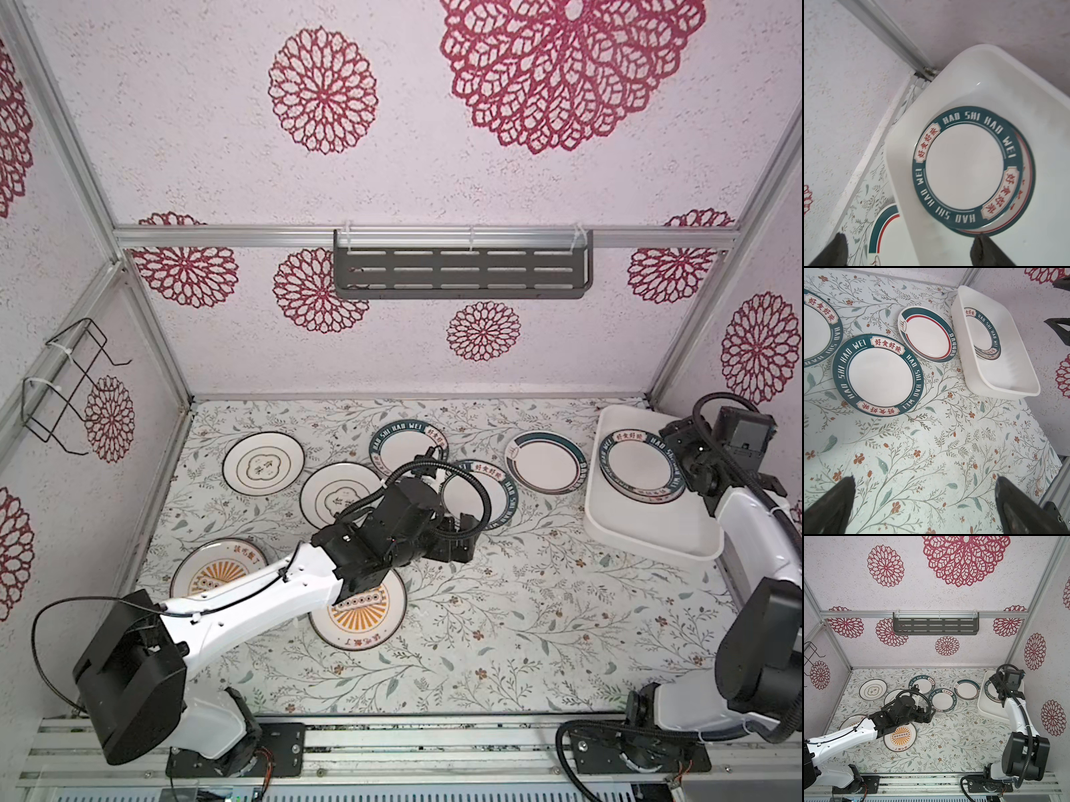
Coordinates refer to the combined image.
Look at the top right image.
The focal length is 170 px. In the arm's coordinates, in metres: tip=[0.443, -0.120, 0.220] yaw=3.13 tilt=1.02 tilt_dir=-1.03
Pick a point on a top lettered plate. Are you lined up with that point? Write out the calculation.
Top lettered plate: pixel (965, 169)
Spot straight below the gripper: (1007, 228)
Gap right in the image ≈ -0.054 m
Gap up in the image ≈ 0.083 m
Image right, in the arm's axes = (cos(yaw), sin(yaw)) = (cos(3.13), sin(3.13)) = (-1.000, 0.012)
Image up, in the arm's axes = (-sin(yaw), cos(yaw)) = (-0.012, -1.000)
Move = gap right × image right + gap up × image up = -0.054 × (-1.000, 0.012) + 0.083 × (-0.012, -1.000) = (0.053, -0.084) m
Target = tip + move = (0.443, -0.120) + (0.053, -0.084) = (0.496, -0.204) m
Distance to move = √(0.053² + (-0.084)²) = 0.099 m
Lined up (within 0.02 m)? 0.099 ≥ 0.02, so no
